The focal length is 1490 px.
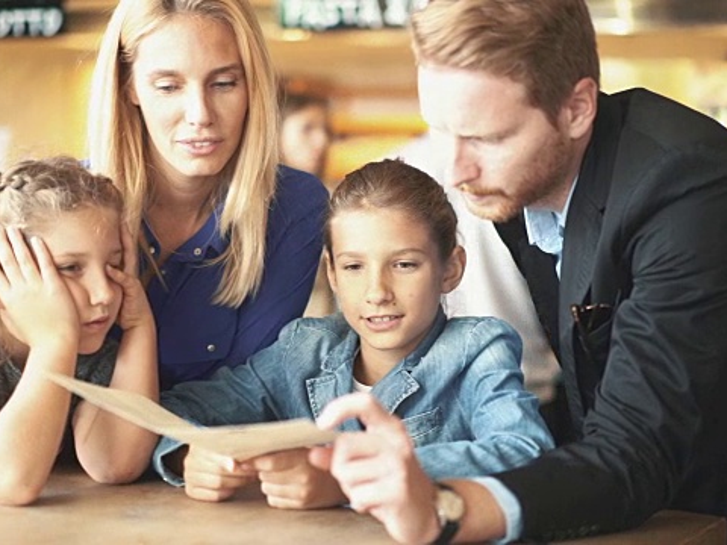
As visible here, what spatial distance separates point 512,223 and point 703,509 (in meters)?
0.52

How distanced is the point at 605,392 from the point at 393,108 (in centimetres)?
550

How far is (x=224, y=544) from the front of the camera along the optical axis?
175cm

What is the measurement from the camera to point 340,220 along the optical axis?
224cm

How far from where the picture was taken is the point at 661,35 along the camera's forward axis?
636 centimetres

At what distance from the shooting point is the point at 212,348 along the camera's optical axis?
2415mm

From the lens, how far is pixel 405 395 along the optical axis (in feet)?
6.90

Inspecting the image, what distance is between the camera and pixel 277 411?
2265 mm

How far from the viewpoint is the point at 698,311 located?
186cm

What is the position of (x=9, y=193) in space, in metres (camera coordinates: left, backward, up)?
(0.51, -2.15, 0.12)

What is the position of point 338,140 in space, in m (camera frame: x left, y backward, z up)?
(0.12, -7.39, 0.66)

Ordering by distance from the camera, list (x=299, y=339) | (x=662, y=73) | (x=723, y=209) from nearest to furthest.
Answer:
1. (x=723, y=209)
2. (x=299, y=339)
3. (x=662, y=73)

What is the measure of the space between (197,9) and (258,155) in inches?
9.9

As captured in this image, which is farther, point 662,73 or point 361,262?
point 662,73

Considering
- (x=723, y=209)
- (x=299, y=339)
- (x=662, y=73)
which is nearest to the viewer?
(x=723, y=209)

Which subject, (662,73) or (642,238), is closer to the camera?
(642,238)

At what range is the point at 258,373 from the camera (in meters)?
2.29

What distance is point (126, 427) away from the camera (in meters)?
2.09

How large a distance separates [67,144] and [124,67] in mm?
5810

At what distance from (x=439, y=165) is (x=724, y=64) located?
4117 mm

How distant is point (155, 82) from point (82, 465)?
24.8 inches

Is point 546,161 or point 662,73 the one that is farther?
point 662,73

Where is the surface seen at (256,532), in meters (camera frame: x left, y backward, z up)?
(0.13, -1.80, -0.31)
